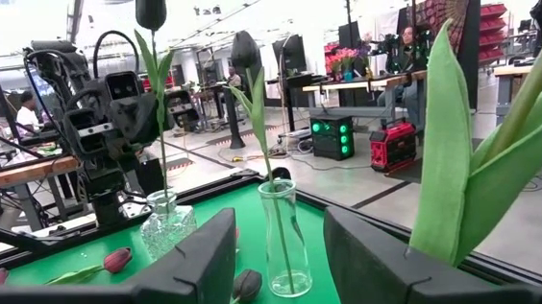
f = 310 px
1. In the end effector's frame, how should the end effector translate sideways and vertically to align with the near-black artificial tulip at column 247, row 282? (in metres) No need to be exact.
left: 0.01 metres, down: 0.21 metres
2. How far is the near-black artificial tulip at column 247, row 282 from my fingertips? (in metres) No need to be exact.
about 0.31 metres
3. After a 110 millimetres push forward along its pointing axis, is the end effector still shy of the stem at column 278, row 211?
yes
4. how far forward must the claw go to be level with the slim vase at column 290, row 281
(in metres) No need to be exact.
about 0.22 metres
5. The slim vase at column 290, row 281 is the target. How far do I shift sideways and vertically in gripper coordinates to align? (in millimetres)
right: 43 millimetres, down: 211 millimetres
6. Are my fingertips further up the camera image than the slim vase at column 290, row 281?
yes
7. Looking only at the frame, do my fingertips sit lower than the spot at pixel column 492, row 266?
no
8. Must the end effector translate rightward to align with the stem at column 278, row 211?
yes
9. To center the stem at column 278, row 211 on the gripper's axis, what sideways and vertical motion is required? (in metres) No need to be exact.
right: 0.03 metres, down: 0.12 metres
